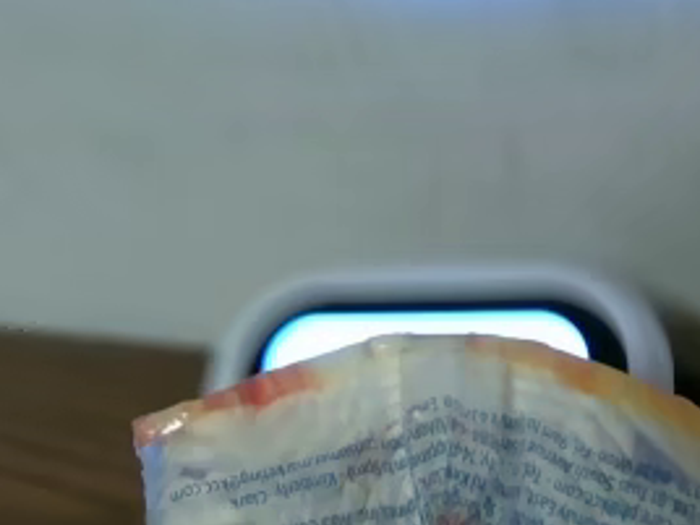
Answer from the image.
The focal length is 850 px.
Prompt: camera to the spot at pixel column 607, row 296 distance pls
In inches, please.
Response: About 6.0 inches.

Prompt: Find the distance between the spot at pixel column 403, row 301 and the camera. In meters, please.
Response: I'd say 0.161 meters.

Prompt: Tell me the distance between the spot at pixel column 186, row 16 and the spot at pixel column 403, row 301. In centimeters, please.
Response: About 7.9 centimeters.

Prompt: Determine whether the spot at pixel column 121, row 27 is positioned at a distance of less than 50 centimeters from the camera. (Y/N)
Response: Y

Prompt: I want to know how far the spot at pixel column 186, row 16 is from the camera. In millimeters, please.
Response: The spot at pixel column 186, row 16 sits about 187 millimeters away.

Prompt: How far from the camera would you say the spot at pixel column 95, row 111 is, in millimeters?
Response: That's 218 millimeters.

